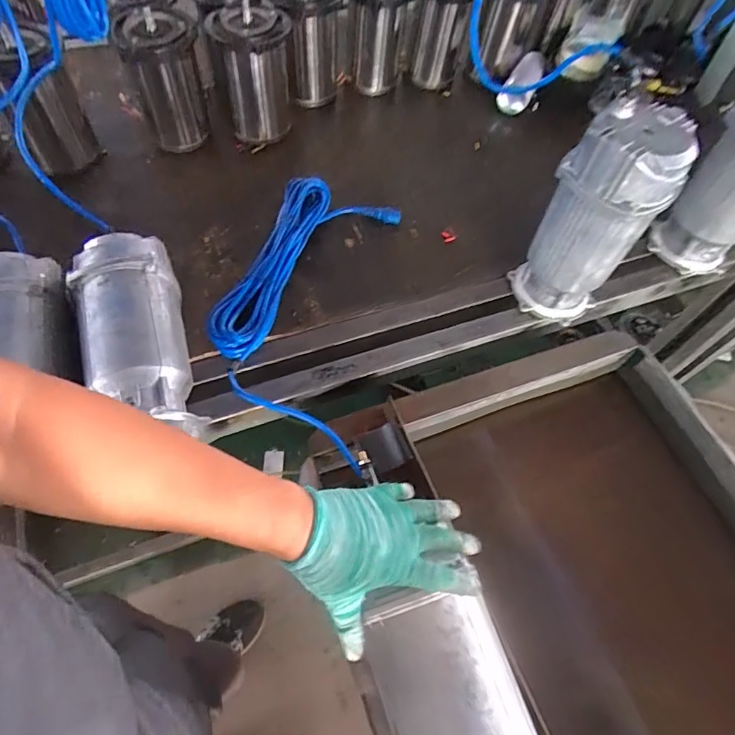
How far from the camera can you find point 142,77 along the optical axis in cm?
84.4

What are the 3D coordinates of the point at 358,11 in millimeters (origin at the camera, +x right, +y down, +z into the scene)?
(-19, -697, 934)

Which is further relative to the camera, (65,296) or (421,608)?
(65,296)

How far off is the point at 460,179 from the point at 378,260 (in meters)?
0.293

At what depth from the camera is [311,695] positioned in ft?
3.936

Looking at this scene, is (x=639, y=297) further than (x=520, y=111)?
No

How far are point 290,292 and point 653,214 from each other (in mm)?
500

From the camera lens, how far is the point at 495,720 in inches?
16.80

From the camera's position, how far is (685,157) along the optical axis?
1.842 feet

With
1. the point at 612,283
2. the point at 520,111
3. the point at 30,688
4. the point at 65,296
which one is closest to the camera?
the point at 30,688

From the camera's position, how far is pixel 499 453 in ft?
2.704

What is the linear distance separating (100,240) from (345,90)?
69.4 cm

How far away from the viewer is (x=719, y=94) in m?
1.148

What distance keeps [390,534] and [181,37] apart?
857 mm

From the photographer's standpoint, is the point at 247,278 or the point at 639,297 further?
the point at 639,297

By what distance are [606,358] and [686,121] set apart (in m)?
0.344

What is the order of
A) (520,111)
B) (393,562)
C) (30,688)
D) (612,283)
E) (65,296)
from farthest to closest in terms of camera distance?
1. (520,111)
2. (612,283)
3. (65,296)
4. (393,562)
5. (30,688)

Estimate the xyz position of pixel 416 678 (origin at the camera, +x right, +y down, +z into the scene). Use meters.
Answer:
(0.043, 0.277, 0.447)

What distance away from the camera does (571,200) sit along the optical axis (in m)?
0.631

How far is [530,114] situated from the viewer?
1.096 m

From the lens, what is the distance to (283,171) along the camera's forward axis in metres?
0.972

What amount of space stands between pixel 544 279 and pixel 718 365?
1586mm

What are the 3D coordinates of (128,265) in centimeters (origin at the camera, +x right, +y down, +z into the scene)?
(-30.6, -13.1, 61.3)
